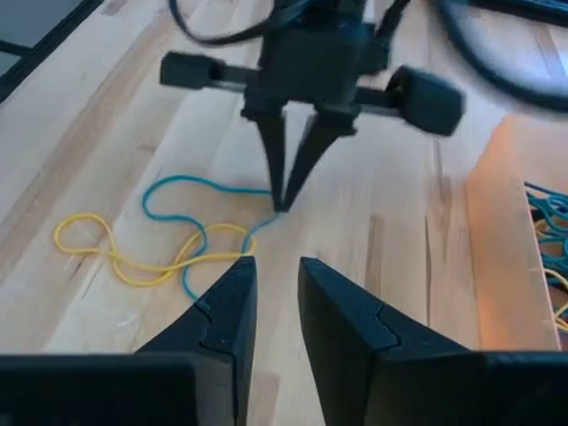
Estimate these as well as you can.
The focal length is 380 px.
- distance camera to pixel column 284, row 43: 19 cm
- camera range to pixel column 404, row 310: 26 cm
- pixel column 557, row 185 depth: 35 cm
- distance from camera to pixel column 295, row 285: 26 cm
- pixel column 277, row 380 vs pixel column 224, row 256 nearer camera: pixel column 277, row 380
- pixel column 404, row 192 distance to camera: 33 cm
